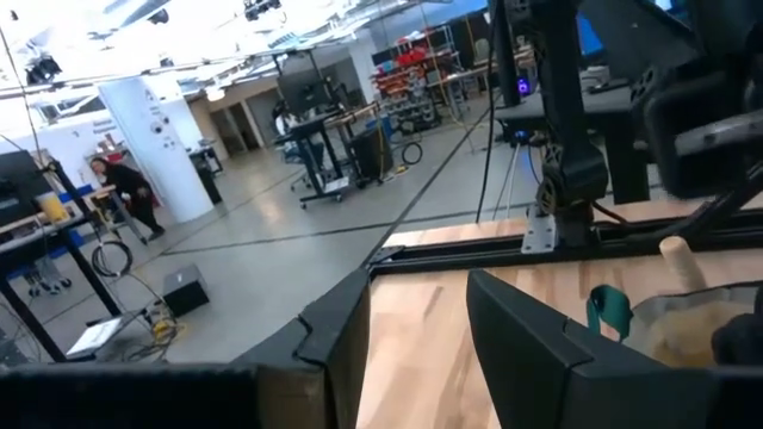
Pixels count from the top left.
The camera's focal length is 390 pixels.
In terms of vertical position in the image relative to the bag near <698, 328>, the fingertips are further up.
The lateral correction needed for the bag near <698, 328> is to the right.
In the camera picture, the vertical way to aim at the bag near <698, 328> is down.
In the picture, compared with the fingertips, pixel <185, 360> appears lower.
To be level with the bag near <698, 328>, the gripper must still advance 0.122 meters.
